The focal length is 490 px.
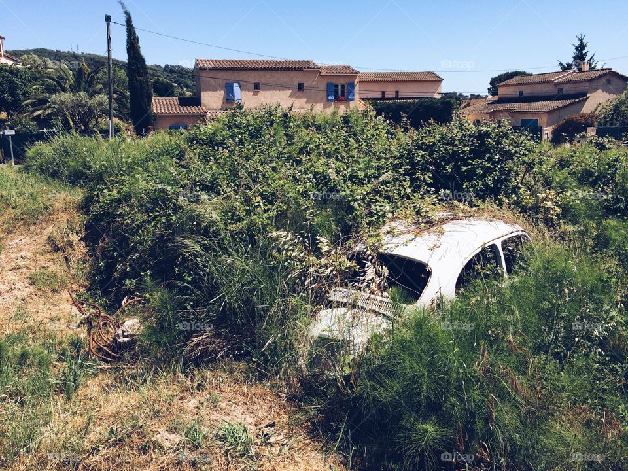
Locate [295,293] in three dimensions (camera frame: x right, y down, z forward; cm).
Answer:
(-21, 66, 557)

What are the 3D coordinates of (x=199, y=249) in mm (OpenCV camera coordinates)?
(-1428, 176, 6082)

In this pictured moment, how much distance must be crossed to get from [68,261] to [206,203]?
10.6ft

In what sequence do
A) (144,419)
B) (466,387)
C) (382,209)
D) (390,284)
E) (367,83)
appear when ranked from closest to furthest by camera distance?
(466,387), (144,419), (390,284), (382,209), (367,83)

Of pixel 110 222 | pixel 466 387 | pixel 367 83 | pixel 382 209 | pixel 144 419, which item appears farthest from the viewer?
pixel 367 83

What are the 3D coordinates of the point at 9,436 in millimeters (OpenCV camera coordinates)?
(-2673, 1760, 4266)

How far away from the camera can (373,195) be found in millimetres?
6961

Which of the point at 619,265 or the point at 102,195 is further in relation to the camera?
the point at 102,195

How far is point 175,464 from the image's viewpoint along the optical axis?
4.05 meters

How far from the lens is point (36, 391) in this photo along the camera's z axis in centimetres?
498

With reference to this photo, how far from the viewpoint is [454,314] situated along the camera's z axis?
14.8 feet

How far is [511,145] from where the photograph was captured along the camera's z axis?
8.44 metres

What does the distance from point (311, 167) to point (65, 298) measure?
14.4 ft

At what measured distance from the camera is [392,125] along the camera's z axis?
12383 millimetres

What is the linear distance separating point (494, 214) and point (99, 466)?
5.67 m

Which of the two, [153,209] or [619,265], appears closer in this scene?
[619,265]

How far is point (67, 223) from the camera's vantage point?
8.85 metres

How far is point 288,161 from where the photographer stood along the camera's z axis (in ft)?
27.7

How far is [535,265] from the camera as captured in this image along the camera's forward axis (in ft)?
17.3

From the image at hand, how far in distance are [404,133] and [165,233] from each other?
20.4ft

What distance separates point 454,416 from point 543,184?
589 cm

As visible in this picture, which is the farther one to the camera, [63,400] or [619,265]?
[619,265]

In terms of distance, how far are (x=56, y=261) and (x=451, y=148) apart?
711 centimetres
